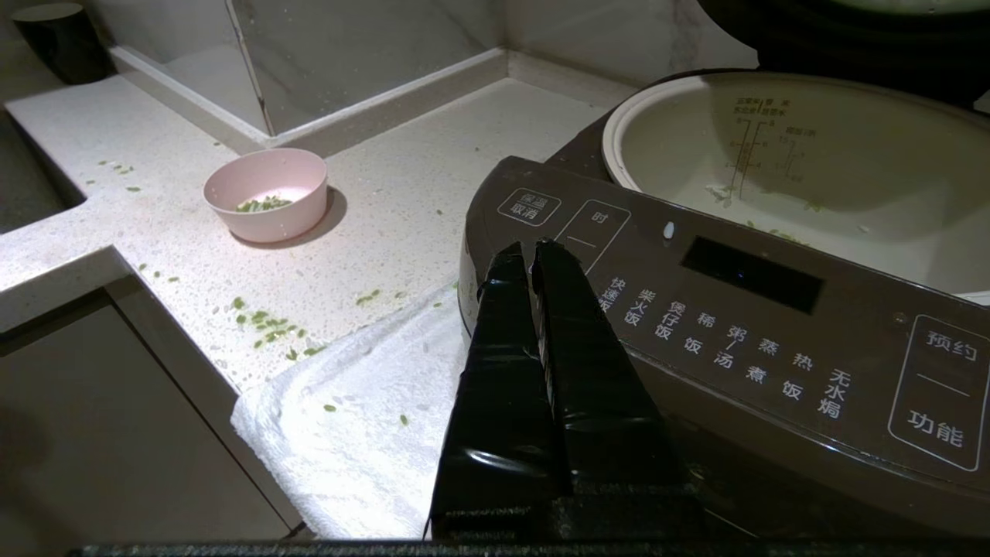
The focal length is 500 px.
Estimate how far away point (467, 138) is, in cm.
65.5
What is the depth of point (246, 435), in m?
0.348
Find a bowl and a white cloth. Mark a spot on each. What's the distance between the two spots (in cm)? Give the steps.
Bowl: pixel (283, 172), depth ≈ 54.9 cm
White cloth: pixel (349, 461), depth ≈ 32.3 cm
Difference across the image ≈ 27.8 cm
Depth difference = 54.9 − 32.3 = 22.6 cm
Total distance = √(difference across the image² + depth difference²) = √(27.8² + 22.6²) = 35.8 cm
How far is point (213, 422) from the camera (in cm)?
72.0
